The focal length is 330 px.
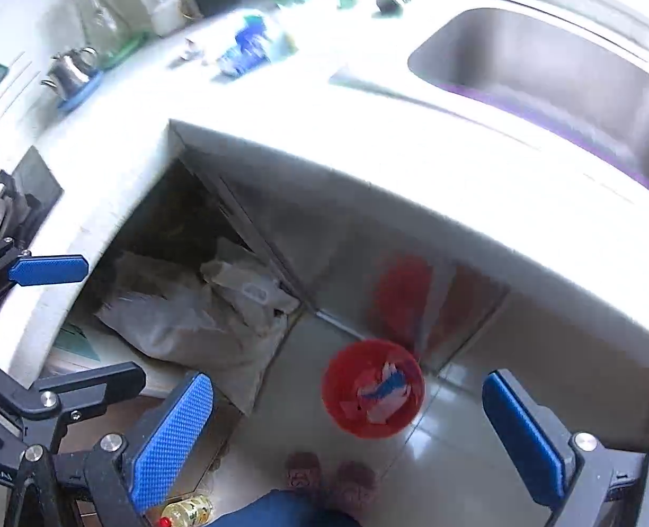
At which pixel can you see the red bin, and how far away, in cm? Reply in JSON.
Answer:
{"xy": [372, 387], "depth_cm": 78.1}

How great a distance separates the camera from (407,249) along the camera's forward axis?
0.269 m

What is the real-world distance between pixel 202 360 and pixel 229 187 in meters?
0.467

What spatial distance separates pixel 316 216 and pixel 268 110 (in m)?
0.109

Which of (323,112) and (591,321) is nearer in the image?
(591,321)

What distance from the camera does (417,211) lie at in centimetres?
18.6

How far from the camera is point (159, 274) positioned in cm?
59.5

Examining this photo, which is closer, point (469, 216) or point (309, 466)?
point (469, 216)

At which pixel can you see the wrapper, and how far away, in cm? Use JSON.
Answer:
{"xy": [250, 42], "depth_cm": 29.3}

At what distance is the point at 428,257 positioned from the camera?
26.0 cm

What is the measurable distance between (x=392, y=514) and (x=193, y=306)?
77.1 cm

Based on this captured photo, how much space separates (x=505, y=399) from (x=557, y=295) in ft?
0.383

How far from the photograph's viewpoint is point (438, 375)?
826mm

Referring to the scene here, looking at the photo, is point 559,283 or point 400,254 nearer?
point 559,283

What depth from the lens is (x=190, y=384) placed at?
0.092 metres

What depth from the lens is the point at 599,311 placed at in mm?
137

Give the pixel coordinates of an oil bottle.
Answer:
[187, 511]

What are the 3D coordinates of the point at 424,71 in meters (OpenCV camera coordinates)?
(0.105, -0.213, 0.296)

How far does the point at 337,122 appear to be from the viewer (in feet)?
0.735

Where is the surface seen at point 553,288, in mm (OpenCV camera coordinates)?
(134, 13, 154)
